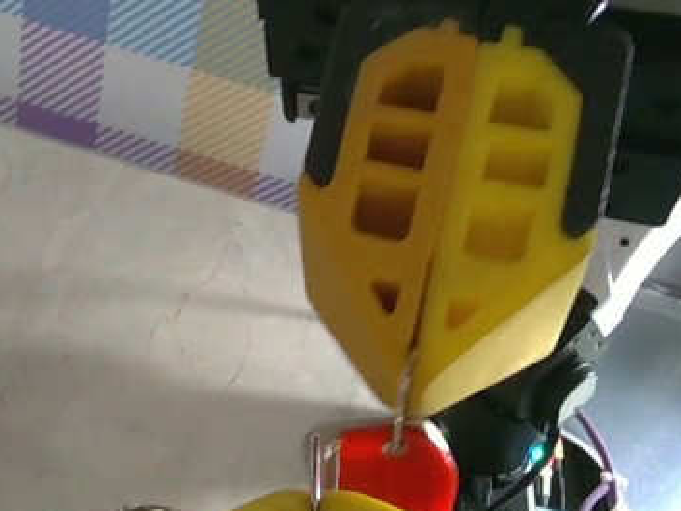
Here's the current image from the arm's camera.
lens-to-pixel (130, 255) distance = 60.1 cm.
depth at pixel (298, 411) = 51.3 cm.
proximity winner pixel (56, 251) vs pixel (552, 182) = Pixel (552, 182).
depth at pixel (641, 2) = 15.5 cm.
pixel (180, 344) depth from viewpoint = 53.5 cm.
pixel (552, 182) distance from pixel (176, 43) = 66.4 cm.
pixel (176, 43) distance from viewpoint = 73.1 cm.
